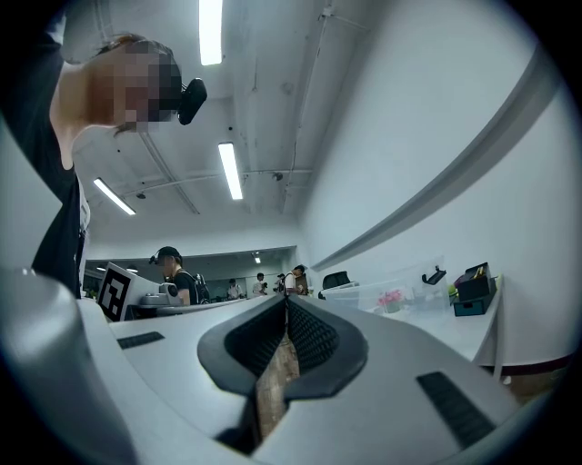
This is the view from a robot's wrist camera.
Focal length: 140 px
larger camera distance the surface at [234, 244] or the surface at [362, 207] ... The surface at [234, 244].
larger camera distance the surface at [209, 182] or the flowers at pixel [392, 298] ... The surface at [209, 182].
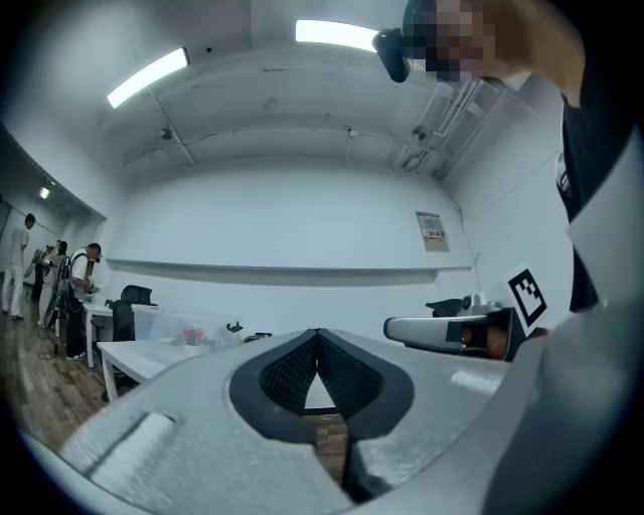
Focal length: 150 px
larger camera distance the wall notice at pixel [431, 232] or the surface at [321, 304] ... The wall notice at pixel [431, 232].
